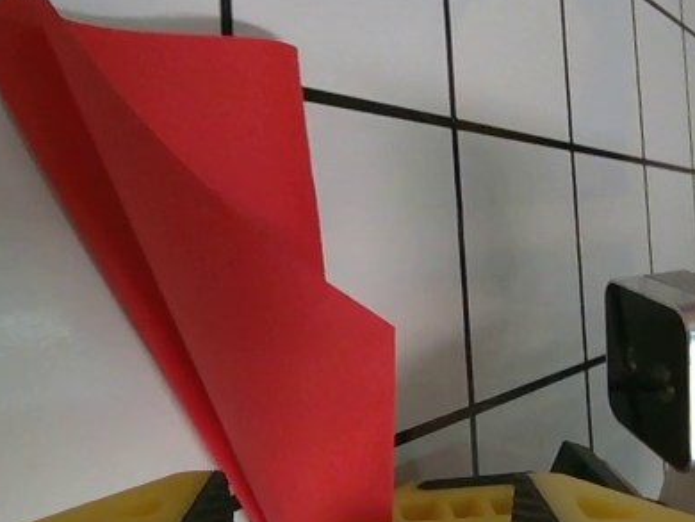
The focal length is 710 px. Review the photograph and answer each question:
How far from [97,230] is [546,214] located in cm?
20.6

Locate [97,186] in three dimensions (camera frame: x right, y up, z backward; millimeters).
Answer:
(-50, 15, -141)

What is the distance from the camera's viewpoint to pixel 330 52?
0.197 metres

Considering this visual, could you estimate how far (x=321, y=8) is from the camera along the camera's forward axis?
0.642 ft

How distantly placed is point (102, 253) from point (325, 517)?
0.260ft

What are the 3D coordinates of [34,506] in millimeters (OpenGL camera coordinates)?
(-58, -45, -131)

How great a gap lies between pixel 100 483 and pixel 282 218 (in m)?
0.074

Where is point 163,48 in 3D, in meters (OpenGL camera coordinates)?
(-0.040, 0.046, -0.151)

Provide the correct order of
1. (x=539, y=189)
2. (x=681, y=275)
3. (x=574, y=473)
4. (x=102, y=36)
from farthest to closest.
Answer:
(x=539, y=189) > (x=574, y=473) > (x=681, y=275) > (x=102, y=36)

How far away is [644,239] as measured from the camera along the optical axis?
388 millimetres

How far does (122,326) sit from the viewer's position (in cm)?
14.6

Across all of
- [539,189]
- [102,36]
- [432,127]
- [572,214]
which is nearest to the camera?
[102,36]

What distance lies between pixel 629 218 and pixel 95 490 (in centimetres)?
31.5

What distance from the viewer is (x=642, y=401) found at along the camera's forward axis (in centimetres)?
18.2

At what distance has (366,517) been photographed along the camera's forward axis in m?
0.169

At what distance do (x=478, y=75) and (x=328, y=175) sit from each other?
3.75 inches

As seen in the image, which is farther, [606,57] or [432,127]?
[606,57]

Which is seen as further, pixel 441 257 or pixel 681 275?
pixel 441 257

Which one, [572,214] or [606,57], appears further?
[606,57]

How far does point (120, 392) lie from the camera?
14.5 centimetres

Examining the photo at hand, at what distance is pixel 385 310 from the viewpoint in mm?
211

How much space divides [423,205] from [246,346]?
98 mm

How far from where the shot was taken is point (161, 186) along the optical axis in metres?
0.139
